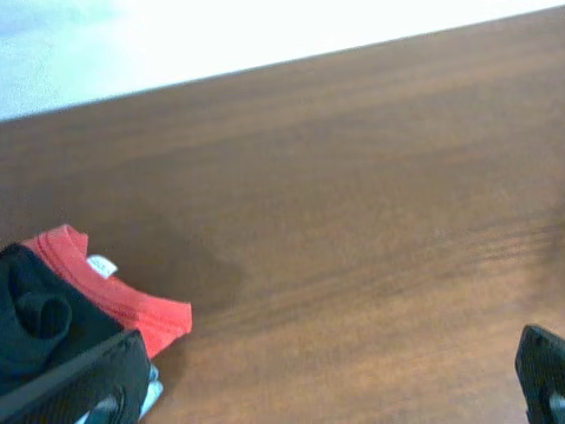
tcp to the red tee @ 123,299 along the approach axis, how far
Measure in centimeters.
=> 17.9 cm
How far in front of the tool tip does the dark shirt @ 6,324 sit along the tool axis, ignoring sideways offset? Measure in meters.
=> 0.123 m
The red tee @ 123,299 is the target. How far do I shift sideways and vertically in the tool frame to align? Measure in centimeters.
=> left by 17.5 cm / down by 13.0 cm
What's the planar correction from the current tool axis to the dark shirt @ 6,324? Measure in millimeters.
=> left by 219 mm / down by 106 mm
